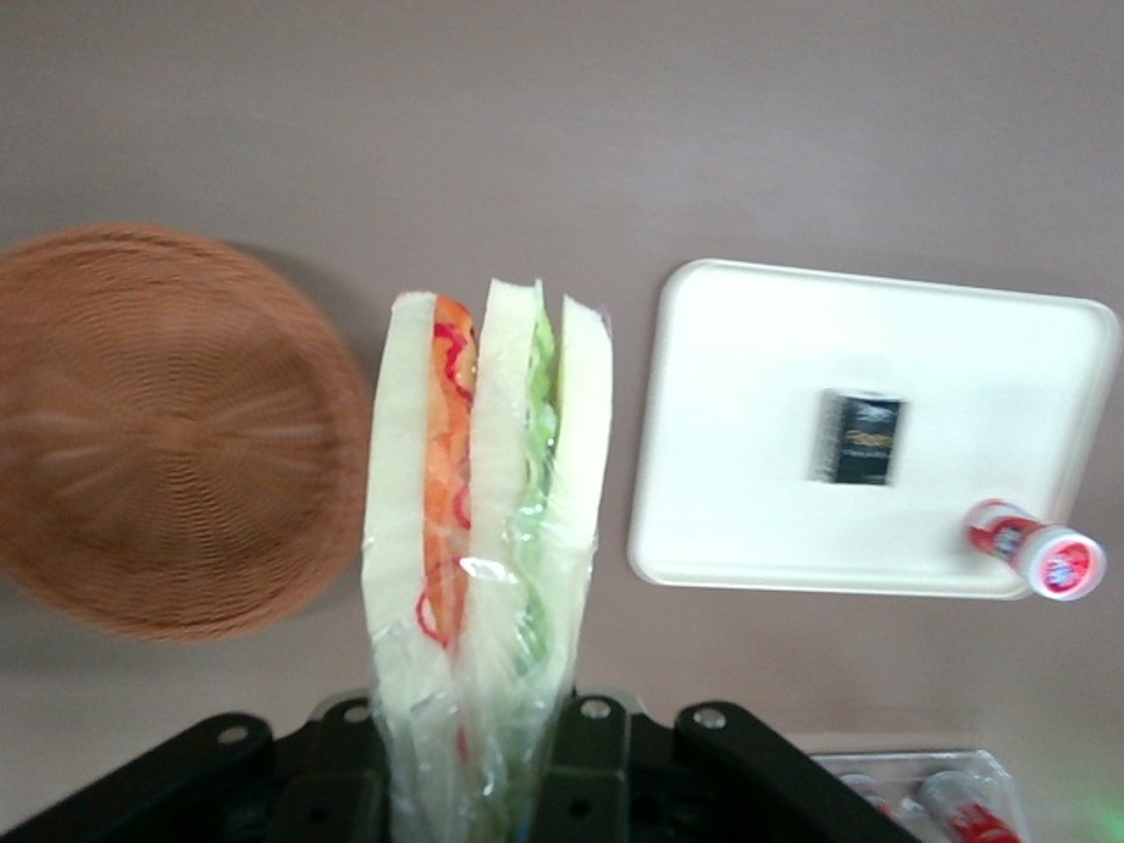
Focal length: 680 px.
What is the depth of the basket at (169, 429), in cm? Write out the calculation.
Real span ≈ 28.6 cm
Opposite edges: (185, 234), (185, 638)
Span in the image = 638 − 234 = 404 px
Depth = focal length × real span ÷ span in the image = 680 × 28.6 ÷ 404 = 48.1 cm
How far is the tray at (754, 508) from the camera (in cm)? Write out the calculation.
Real span ≈ 26.9 cm
Opposite edges: (864, 593), (884, 279)
Span in the image = √((884 − 864)² + (593 − 279)²) = 315 px
Depth = focal length × real span ÷ span in the image = 680 × 26.9 ÷ 315 = 58.1 cm
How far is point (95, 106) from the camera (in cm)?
45.1
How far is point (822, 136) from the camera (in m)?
0.502
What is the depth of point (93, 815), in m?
0.088
